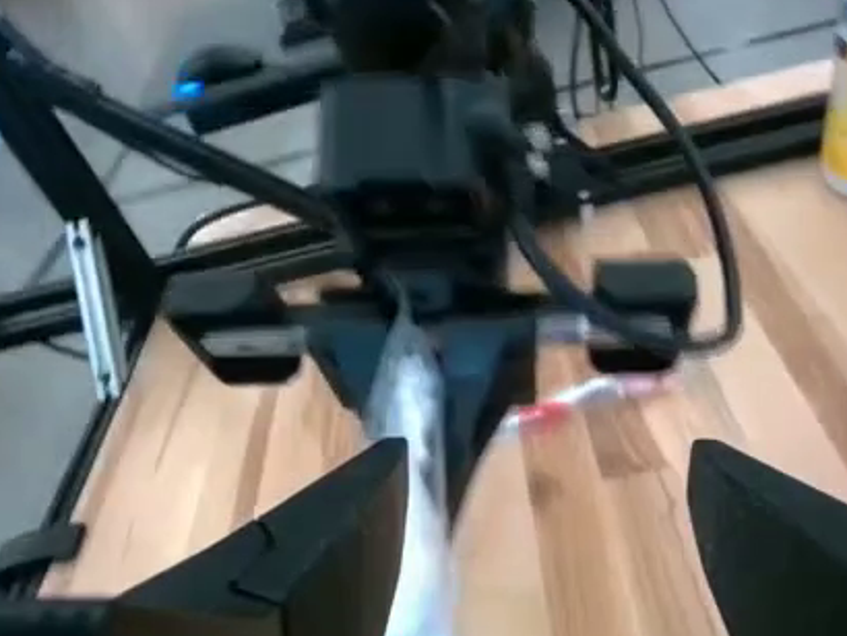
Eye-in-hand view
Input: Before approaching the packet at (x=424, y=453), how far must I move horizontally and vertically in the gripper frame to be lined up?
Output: Left: 28 millimeters, down: 40 millimeters.
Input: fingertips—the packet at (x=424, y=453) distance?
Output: 91 millimeters.
